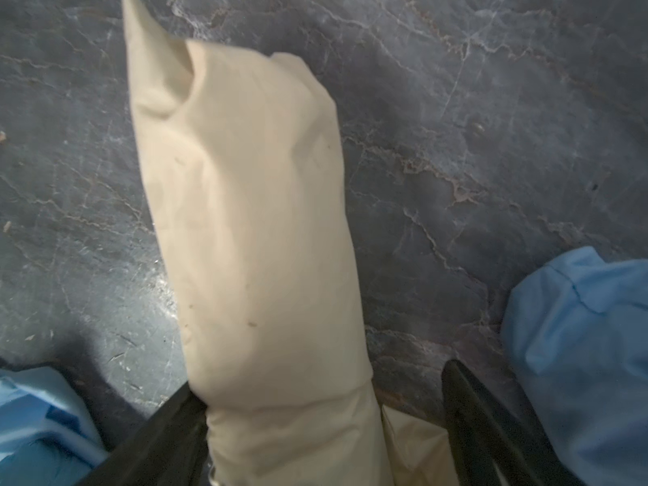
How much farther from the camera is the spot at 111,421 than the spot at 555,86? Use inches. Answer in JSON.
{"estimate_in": 1.5}
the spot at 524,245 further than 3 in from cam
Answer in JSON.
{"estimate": true}
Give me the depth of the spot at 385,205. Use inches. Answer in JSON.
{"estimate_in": 4.8}
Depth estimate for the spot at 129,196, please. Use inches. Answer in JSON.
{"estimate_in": 5.1}
